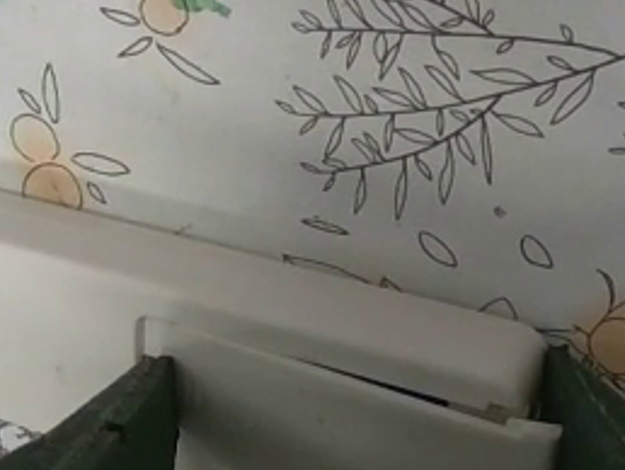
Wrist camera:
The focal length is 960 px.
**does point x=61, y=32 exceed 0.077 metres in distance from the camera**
Yep.

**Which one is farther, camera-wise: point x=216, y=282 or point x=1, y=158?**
Point x=1, y=158, it's more distant.

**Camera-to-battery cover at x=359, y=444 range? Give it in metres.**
I'd estimate 0.140 metres.

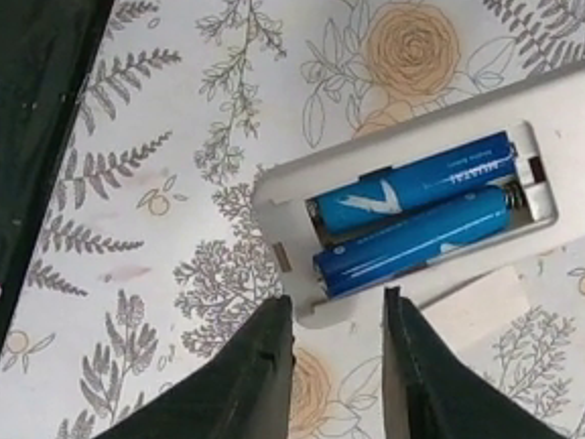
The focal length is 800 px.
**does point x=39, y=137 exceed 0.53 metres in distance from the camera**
Nope.

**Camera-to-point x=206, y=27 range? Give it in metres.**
I'd estimate 0.303 metres.

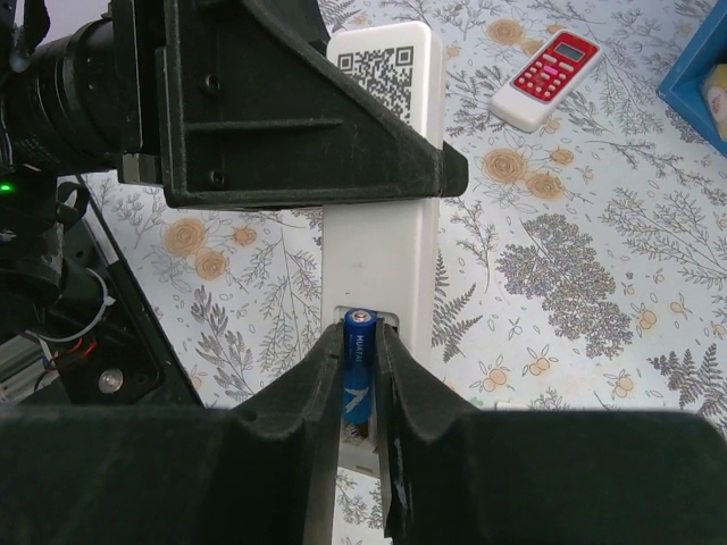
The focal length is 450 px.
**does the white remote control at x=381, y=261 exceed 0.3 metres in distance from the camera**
Nope.

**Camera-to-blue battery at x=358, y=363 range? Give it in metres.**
I'd estimate 0.139 metres.

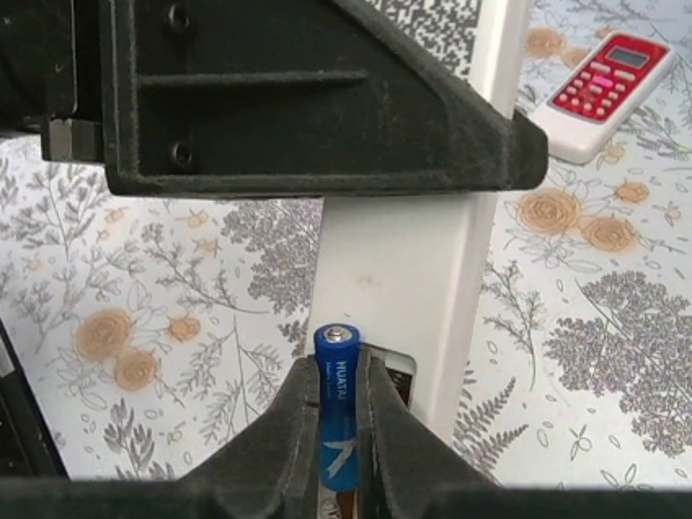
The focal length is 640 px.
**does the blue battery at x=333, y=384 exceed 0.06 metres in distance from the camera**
Yep.

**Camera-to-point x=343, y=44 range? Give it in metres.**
I'd estimate 0.134 metres.

